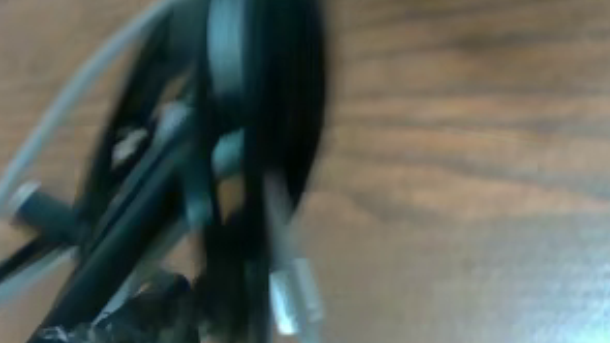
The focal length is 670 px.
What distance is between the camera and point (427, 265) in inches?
9.80

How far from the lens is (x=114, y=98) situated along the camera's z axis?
359 mm

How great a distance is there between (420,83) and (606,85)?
68 millimetres

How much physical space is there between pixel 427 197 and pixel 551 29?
0.076 m

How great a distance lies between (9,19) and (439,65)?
293 millimetres

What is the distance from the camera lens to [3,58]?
425mm

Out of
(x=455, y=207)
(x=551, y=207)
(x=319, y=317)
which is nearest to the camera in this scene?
(x=551, y=207)

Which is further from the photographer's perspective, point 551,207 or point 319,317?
point 319,317

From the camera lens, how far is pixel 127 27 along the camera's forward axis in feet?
1.146

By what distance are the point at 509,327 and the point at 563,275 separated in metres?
0.028

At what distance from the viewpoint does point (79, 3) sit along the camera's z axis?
373mm

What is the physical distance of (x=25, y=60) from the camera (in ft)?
1.347

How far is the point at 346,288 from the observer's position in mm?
274

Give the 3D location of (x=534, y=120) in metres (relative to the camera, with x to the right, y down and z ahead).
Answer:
(0.077, -0.017, 0.217)

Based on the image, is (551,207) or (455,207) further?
(455,207)

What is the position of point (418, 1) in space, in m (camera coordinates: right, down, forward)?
(0.042, -0.063, 0.240)

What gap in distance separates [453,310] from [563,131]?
0.077 m

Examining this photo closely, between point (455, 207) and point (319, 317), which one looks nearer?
point (455, 207)

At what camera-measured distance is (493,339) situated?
0.234 m

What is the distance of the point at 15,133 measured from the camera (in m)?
0.422

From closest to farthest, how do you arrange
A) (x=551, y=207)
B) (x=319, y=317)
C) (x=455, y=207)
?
(x=551, y=207) < (x=455, y=207) < (x=319, y=317)

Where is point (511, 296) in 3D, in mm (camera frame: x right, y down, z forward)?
(71, 43, 229)

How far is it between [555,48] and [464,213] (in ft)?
0.218
